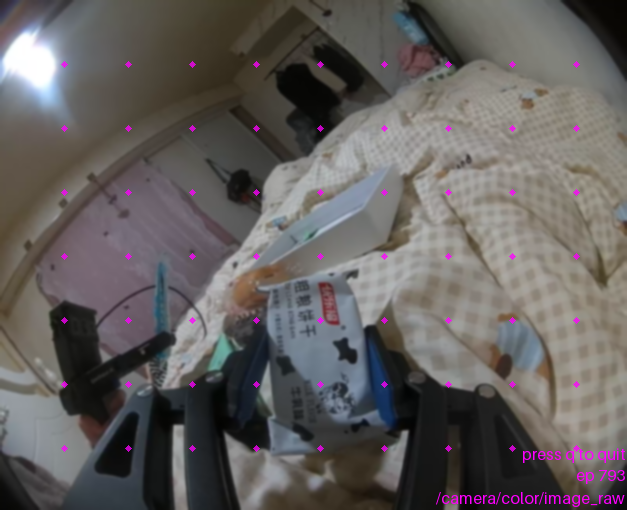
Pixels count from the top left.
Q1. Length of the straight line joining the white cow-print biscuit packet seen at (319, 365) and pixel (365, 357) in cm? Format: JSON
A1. {"answer_cm": 2.1}

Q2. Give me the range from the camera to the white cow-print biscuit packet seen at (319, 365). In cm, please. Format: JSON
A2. {"answer_cm": 10.2}

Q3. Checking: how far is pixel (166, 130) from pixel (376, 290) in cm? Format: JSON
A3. {"answer_cm": 235.2}

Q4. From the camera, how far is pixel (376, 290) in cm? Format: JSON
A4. {"answer_cm": 16.5}

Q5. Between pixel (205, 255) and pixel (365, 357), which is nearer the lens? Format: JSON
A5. {"answer": "pixel (365, 357)"}

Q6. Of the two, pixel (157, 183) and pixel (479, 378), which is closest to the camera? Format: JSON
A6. {"answer": "pixel (479, 378)"}

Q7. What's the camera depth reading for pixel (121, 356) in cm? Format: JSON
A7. {"answer_cm": 17.4}

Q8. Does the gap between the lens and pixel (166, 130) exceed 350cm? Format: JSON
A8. {"answer": false}

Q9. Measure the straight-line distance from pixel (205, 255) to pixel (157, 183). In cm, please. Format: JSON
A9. {"answer_cm": 76.4}

